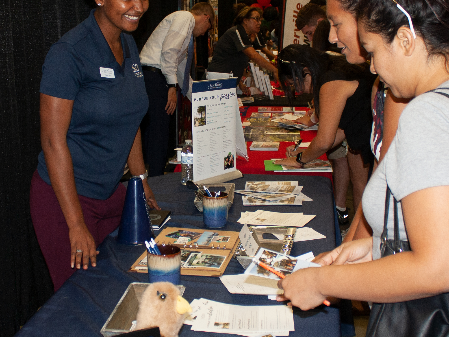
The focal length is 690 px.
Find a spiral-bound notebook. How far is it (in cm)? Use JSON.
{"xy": [196, 250], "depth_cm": 211.9}
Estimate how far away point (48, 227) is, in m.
2.32
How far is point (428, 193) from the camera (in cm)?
126.9
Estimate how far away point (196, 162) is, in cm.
279.8
